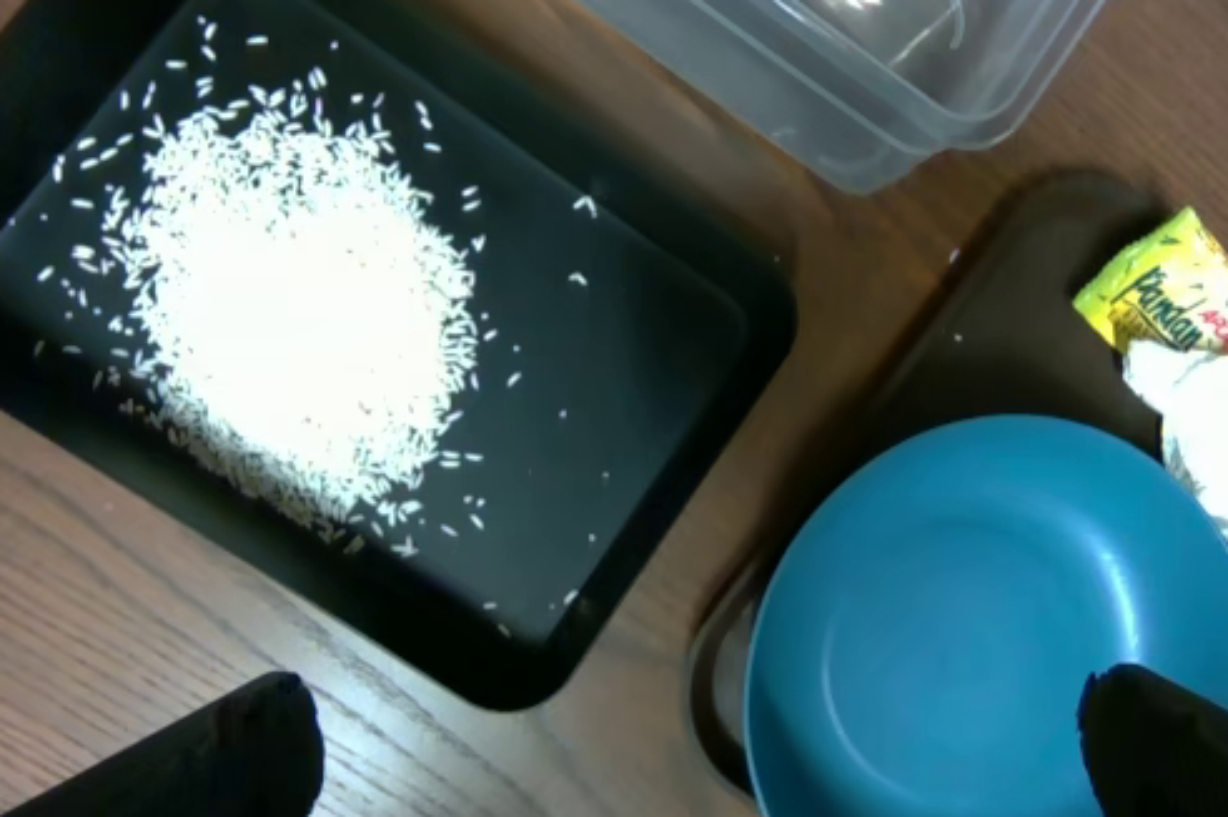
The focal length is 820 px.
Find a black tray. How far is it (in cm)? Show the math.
Position in the image: (647, 352)
Opposite edges: (172, 511), (475, 50)
Size in pixels = √((475 - 172)² + (511 - 50)²) = 552 px
Actual size ≈ 20.6 cm
Distance = focal length · actual size / size in pixels = 820 · 20.6 / 552 = 30.6 cm
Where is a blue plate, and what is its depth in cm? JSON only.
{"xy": [1008, 562], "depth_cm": 34.0}
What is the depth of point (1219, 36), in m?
0.372
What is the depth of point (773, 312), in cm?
33.0
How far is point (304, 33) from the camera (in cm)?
30.9
